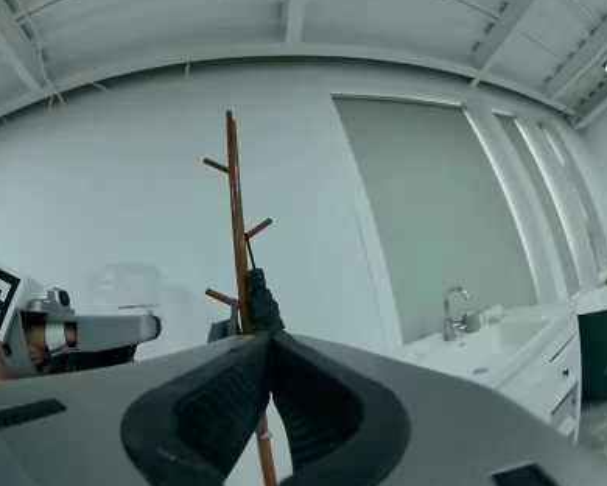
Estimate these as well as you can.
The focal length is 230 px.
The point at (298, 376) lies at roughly 93 millimeters from the camera.
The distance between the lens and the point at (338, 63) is 1614 millimeters.
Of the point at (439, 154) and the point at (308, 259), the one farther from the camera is the point at (439, 154).
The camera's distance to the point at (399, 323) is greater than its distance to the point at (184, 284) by 217 millimeters.
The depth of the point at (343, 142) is 1349 millimeters.
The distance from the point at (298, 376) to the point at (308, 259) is 1014 millimeters.
